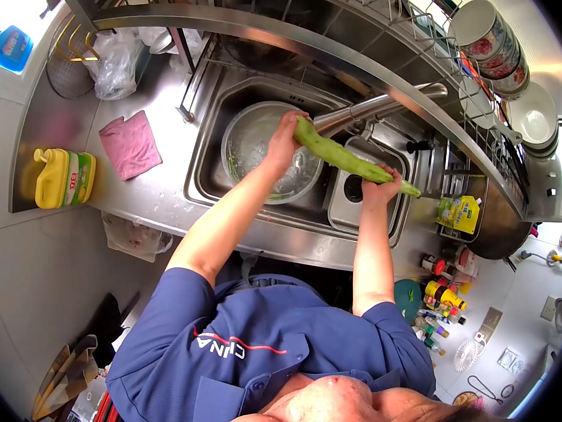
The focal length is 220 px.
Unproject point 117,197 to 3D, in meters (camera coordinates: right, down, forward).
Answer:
(-0.466, -0.031, 0.487)

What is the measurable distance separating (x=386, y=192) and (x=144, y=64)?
2.410ft

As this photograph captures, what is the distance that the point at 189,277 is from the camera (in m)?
0.282

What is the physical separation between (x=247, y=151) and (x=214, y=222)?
378 mm

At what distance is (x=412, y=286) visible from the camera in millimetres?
766

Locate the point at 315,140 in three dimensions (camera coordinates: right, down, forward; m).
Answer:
(0.072, -0.144, 0.426)

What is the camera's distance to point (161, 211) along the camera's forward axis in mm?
527

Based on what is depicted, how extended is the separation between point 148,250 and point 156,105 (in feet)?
1.681

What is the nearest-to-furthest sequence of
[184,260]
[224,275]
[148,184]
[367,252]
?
1. [184,260]
2. [367,252]
3. [148,184]
4. [224,275]

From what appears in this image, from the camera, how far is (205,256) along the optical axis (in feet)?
1.133

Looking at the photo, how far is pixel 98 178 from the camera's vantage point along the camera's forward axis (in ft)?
1.522

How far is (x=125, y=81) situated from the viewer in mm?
351

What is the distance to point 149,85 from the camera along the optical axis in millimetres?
473

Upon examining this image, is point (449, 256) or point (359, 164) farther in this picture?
point (449, 256)

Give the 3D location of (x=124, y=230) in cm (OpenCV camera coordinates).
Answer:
(-58.3, 8.3, 65.2)

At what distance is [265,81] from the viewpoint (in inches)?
22.26

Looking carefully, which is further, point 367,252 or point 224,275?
point 224,275

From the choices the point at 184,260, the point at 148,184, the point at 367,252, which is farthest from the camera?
the point at 148,184

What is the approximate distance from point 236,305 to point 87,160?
54.4cm

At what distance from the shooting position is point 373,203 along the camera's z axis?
0.492 m

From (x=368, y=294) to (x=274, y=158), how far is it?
0.343 metres

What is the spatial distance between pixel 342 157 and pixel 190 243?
0.357 m

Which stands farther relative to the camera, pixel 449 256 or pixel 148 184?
pixel 449 256
